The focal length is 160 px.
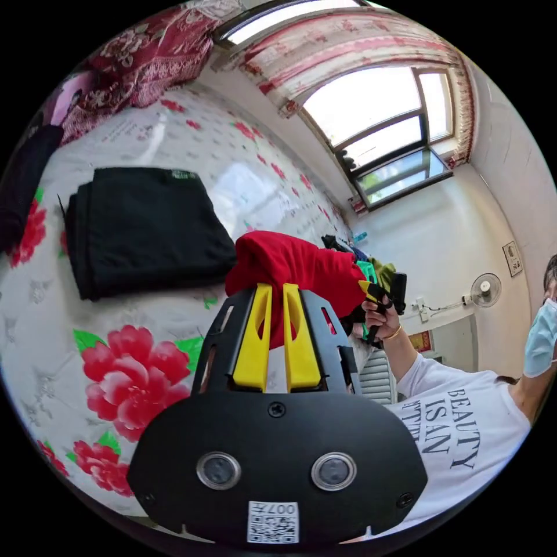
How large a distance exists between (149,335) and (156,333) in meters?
0.01

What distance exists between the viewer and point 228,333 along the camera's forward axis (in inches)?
3.10

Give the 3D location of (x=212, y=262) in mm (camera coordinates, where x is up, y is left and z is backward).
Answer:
(39, 139, -312)

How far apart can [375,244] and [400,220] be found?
1.689 ft

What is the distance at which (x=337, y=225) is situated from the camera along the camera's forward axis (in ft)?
5.51

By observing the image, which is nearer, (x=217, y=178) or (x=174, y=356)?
(x=174, y=356)

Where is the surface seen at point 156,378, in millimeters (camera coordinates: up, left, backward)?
(-158, 204, -192)

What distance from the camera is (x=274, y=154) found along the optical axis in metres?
0.99

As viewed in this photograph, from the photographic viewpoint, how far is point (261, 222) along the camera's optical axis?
580mm

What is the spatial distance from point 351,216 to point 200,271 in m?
2.52

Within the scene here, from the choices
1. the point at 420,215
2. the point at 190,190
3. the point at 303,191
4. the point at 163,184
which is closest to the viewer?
the point at 163,184

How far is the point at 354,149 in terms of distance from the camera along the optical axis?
1550mm

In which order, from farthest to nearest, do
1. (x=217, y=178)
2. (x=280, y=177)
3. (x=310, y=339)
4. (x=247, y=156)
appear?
(x=280, y=177) > (x=247, y=156) > (x=217, y=178) > (x=310, y=339)

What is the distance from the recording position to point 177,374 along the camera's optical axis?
22.2cm

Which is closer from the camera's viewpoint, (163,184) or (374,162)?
(163,184)

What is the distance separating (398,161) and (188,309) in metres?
2.85

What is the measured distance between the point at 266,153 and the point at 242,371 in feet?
3.96

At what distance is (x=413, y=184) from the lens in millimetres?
1492

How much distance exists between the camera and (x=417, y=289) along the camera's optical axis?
1.69 metres

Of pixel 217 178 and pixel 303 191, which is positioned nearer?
pixel 217 178

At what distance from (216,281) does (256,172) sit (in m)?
0.65

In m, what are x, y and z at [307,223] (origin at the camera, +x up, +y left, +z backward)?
(0.363, -0.165, -0.960)

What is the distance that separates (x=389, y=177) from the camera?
1.70m
